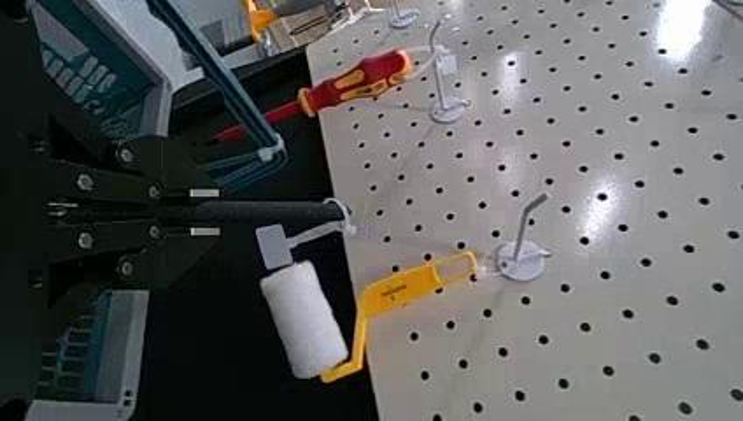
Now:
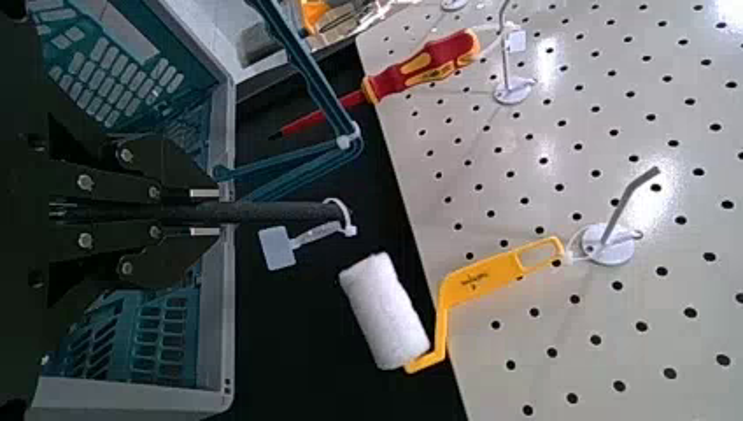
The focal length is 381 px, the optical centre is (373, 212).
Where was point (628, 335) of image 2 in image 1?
[531, 348]
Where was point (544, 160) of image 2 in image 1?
[470, 178]
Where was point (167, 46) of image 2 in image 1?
[96, 44]
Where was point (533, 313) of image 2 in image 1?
[449, 325]
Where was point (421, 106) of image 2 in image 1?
[362, 119]
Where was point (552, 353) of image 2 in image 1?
[463, 364]
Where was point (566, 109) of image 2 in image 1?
[494, 131]
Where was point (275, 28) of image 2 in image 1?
[187, 42]
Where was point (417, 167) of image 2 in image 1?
[354, 179]
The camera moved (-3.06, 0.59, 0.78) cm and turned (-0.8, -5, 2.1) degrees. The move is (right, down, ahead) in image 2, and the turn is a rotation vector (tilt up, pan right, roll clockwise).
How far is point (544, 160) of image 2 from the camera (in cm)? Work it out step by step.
Same point in image 1: (470, 178)
Lens distortion: small
Without the rotation = (470, 178) rotated by (0.8, 5, -2.1) degrees = (505, 167)
Parallax in x = 505 - 544 = -39 px
Pixels from centre = 505 - 373 = 132 px
Depth = (focal length * move right - pixels from centre * move ahead) / parallax = (381 * (-3.06) - 132 * 0.78) / (-39) = (-1165.86 - 102.96) / (-39) = -1268.82 / (-39) = 32.5 cm
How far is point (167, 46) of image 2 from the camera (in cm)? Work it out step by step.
Same point in image 1: (96, 44)
Lens distortion: small
Without the rotation = (96, 44) rotated by (0.8, 5, -2.1) degrees = (137, 57)
Parallax in x = 137 - 167 = -30 px
Pixels from centre = 137 - 373 = -236 px
Depth = (focal length * move right - pixels from centre * move ahead) / parallax = (381 * (-3.06) - (-236) * 0.78) / (-30) = (-1165.86 - (-184.08)) / (-30) = -981.78 / (-30) = 32.7 cm
